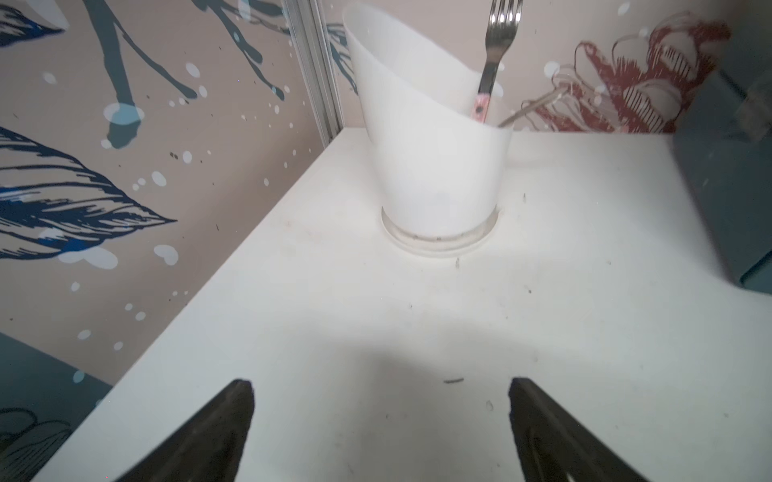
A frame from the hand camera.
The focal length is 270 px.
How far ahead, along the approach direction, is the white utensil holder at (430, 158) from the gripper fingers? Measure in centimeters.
about 12 cm
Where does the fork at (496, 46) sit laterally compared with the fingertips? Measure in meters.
0.10 m to the right
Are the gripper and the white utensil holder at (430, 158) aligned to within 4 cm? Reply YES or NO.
NO
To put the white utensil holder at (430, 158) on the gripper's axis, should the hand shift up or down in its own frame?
up
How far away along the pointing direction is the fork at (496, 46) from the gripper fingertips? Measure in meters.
about 0.21 m
